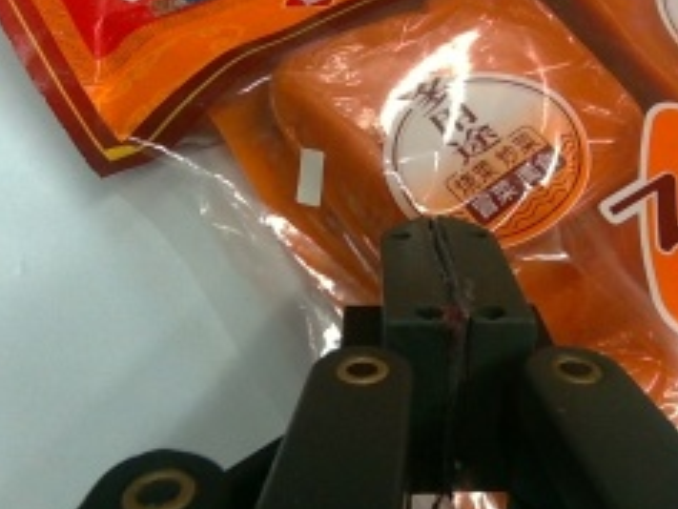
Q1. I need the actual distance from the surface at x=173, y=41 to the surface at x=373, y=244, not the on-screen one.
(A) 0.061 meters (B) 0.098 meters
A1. (A) 0.061 meters

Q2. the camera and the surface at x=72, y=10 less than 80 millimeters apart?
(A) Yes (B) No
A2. (B) No

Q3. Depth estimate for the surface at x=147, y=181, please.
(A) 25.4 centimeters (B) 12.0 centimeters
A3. (B) 12.0 centimeters

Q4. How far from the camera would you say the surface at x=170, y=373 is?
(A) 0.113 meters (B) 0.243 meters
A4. (A) 0.113 meters

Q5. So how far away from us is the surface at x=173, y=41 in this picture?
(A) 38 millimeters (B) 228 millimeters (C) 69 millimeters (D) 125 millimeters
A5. (D) 125 millimeters

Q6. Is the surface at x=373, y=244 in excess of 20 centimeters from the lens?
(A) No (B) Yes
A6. (A) No

